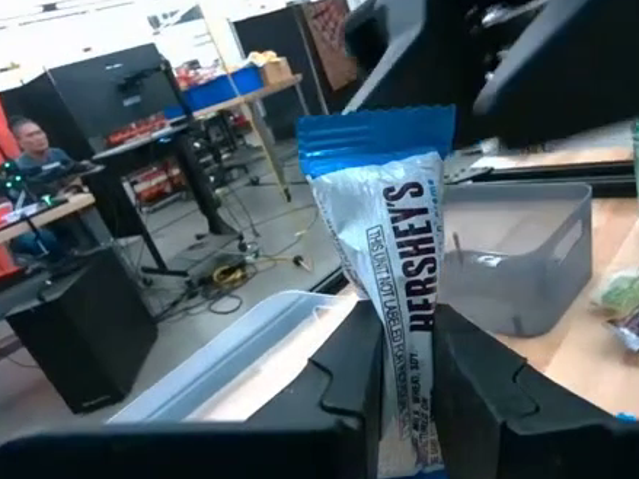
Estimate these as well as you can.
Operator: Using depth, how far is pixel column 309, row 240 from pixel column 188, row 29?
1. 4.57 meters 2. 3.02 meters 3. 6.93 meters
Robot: 2.
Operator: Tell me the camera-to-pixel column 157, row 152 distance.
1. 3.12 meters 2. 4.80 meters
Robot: 1.
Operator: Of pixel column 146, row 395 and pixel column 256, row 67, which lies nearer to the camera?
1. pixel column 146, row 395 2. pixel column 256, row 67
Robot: 1.
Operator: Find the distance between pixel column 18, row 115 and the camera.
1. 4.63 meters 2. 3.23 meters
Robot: 2.
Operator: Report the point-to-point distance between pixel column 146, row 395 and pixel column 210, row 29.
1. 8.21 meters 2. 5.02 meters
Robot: 2.
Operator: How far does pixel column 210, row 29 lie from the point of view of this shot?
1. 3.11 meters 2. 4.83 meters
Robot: 2.
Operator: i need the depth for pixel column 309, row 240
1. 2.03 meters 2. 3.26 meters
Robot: 2.
